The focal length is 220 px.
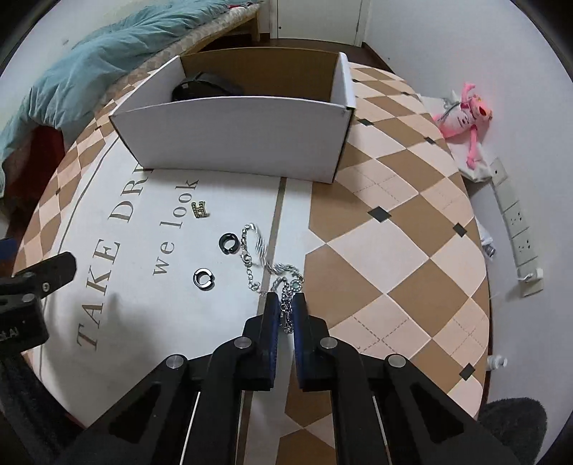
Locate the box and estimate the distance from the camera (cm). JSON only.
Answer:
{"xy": [236, 138], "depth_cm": 13.5}

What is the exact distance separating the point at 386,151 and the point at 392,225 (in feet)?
0.278

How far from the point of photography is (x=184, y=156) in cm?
15.6

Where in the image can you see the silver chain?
(278, 268)

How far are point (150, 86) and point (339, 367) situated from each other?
0.821ft

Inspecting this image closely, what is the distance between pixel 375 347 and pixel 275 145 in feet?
0.480

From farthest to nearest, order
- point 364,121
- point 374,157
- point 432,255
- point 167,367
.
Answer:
point 364,121
point 374,157
point 432,255
point 167,367

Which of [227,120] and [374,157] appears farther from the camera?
[374,157]

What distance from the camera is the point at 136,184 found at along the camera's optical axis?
168 mm

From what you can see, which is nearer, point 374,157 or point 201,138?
point 201,138

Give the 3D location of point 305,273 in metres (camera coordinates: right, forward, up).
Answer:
(0.013, 0.138, -0.019)

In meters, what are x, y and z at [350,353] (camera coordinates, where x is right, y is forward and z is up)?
(0.024, 0.071, -0.040)

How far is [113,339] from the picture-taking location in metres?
0.114

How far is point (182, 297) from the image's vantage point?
130mm

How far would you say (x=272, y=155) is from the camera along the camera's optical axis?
0.148m

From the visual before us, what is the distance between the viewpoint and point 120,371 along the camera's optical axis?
0.105 m

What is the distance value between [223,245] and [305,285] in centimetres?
6.0

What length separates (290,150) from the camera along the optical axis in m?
0.140

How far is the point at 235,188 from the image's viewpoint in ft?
0.539
